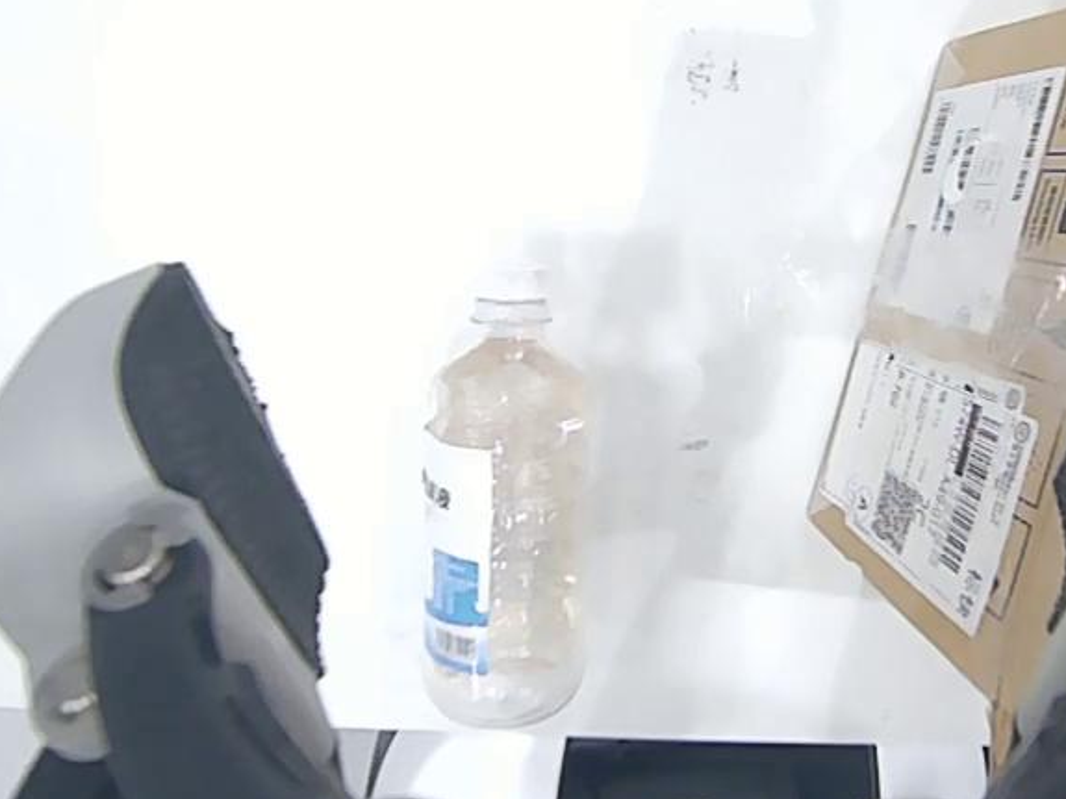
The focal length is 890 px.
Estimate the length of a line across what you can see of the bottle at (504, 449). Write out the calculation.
Real size ≈ 18.3 cm
Edges: (504, 267), (504, 725)
Size in the image = 725 - 267 = 458 px
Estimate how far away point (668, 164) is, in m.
0.39
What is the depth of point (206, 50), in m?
0.35
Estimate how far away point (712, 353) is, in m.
0.41
